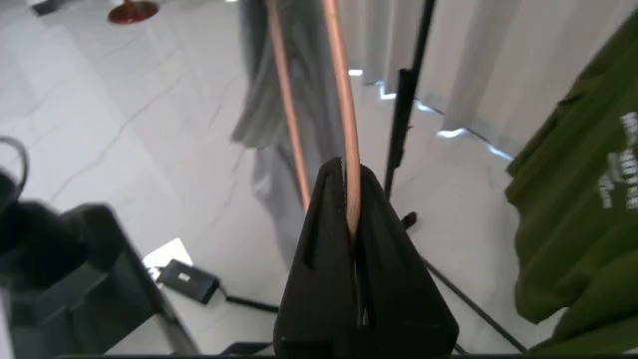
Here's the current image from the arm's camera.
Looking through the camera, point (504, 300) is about 3.5 feet away.
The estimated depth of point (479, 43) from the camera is 4.0 feet.
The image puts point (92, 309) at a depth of 1.2 feet.
